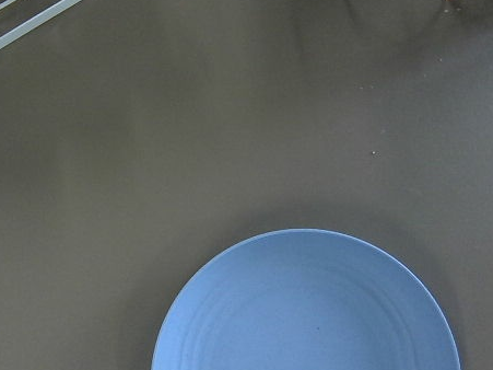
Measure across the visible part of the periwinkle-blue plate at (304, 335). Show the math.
Actual size: about 21.7 cm
Opposite edges: (160, 334), (452, 334)
Apparent size = 452 - 160 = 292 px
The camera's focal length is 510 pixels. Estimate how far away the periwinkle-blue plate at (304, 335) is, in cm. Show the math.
Depth = focal length * actual size / apparent size = 510 * 21.7 / 292 = 37.9 cm
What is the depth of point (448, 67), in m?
0.410
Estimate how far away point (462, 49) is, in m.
0.411
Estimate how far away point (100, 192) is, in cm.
40.8
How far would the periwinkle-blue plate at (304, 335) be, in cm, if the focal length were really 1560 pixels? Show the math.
Depth = focal length * actual size / apparent size = 1560 * 21.7 / 292 = 115.9 cm
